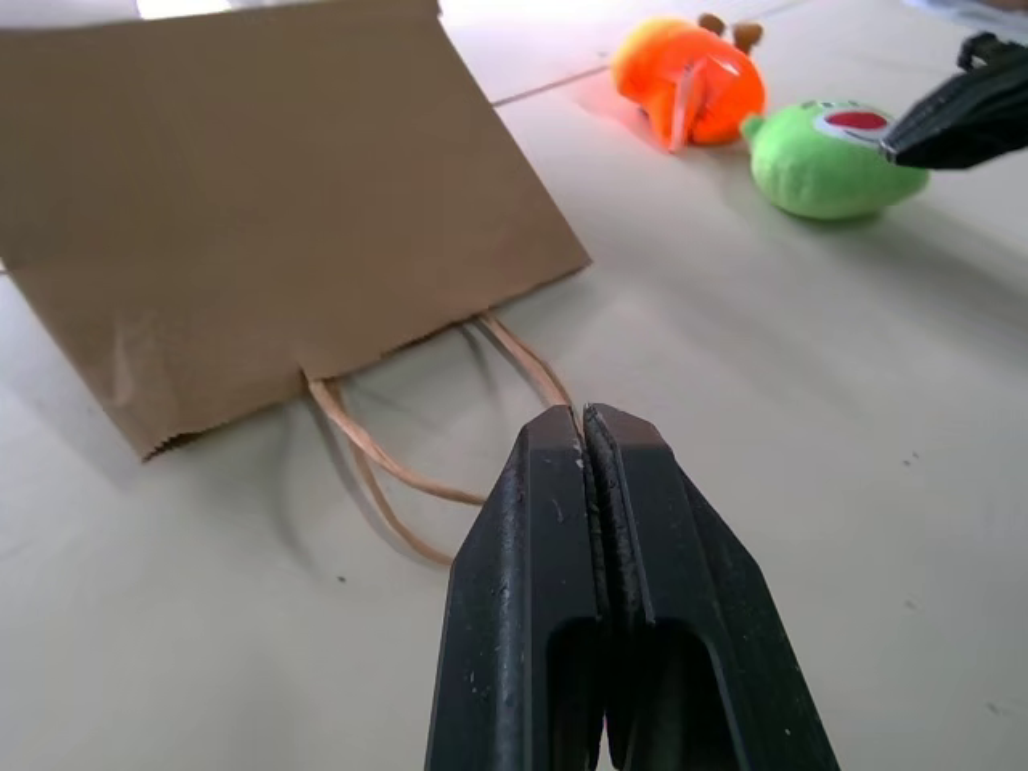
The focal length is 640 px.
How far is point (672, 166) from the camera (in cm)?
36.3
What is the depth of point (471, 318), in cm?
26.5
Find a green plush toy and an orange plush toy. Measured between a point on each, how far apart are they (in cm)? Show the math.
Green plush toy: at (819, 167), depth ~ 31.8 cm
Orange plush toy: at (697, 84), depth ~ 36.8 cm
Difference in the image plane ~ 8.2 cm
Depth difference = 36.8 - 31.8 = 5.0 cm
Total distance = sqrt(difference in the image plane**2 + depth difference**2) = sqrt(8.2**2 + 5.0**2) = 9.6 cm
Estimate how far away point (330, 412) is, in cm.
22.0
